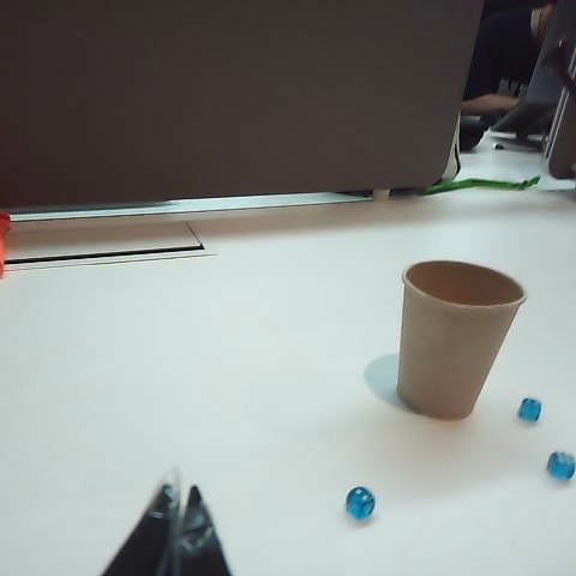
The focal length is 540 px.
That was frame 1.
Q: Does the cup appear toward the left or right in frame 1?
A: Right
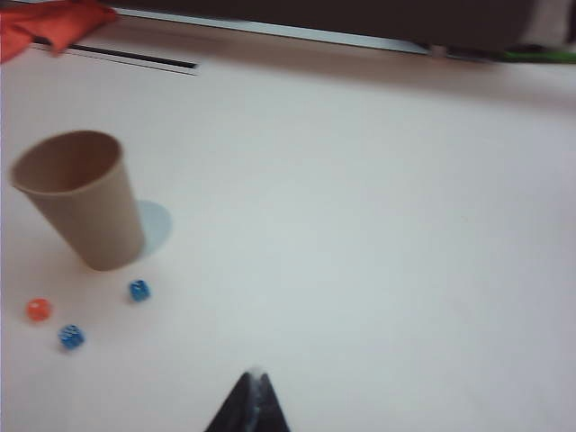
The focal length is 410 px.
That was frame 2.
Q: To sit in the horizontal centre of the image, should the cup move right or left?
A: Right
